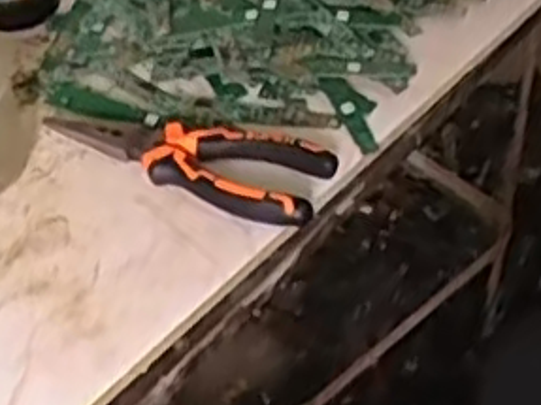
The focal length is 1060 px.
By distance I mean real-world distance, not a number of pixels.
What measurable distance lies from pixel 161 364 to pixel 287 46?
20.7cm

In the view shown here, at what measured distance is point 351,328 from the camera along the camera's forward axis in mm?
1012

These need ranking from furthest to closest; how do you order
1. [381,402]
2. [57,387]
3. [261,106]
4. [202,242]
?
[381,402], [261,106], [202,242], [57,387]

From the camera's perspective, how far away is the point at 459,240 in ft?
3.375

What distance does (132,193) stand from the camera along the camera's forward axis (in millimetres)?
548

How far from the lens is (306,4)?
61.6 centimetres

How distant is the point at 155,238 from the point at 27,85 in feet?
0.482

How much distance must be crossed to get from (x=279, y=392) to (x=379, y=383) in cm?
9.3

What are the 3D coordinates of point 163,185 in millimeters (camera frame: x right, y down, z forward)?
(-55, -9, 545)

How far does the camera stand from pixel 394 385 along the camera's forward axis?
3.159 ft

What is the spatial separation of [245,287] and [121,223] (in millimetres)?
72

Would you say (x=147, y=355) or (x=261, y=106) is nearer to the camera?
(x=147, y=355)

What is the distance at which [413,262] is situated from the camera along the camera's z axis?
1.042 m

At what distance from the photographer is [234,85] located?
1.941ft

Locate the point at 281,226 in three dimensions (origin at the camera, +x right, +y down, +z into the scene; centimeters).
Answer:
(0.5, 1.2, 52.0)

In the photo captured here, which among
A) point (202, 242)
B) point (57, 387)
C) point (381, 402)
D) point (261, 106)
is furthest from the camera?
point (381, 402)

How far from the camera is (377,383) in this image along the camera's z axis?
970mm

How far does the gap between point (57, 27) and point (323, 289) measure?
490 mm

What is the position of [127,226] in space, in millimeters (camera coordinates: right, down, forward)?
(-72, 12, 531)

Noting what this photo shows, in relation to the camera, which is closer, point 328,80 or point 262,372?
point 328,80

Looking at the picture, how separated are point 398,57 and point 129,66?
0.505ft

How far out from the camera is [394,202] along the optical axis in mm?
1056

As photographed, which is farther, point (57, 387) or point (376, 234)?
point (376, 234)
